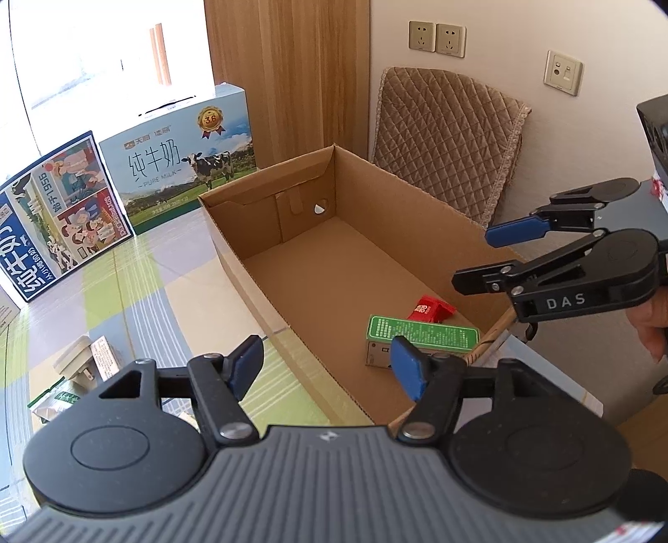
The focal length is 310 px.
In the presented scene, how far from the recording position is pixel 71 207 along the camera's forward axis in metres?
0.390

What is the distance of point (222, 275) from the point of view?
43.7cm

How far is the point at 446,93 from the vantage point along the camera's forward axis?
2.112 feet

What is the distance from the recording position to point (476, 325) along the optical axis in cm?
35.3

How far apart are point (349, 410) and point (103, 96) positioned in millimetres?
1871

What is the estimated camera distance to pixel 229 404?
0.232 ft

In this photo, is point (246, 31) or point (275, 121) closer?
point (246, 31)

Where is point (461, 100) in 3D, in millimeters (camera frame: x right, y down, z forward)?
(318, -396, 625)

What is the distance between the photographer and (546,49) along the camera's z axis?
1.396 feet

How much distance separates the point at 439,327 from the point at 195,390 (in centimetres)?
26.3

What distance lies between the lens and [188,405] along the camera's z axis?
29.9 centimetres

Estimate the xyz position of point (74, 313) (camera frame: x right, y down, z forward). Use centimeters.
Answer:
(-41.6, 7.7, 38.1)

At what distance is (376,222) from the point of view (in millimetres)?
439

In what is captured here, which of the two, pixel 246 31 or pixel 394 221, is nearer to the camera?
pixel 394 221

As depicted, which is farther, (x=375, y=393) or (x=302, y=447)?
(x=375, y=393)

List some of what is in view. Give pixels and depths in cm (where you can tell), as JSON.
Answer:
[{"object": "red packet", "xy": [430, 309], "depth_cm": 35.2}, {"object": "open cardboard box", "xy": [233, 267]}, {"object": "green box", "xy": [422, 332], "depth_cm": 29.1}, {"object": "padded chair", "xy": [450, 138], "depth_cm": 69.3}]

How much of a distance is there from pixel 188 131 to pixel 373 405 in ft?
1.642

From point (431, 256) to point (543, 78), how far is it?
54.2 centimetres
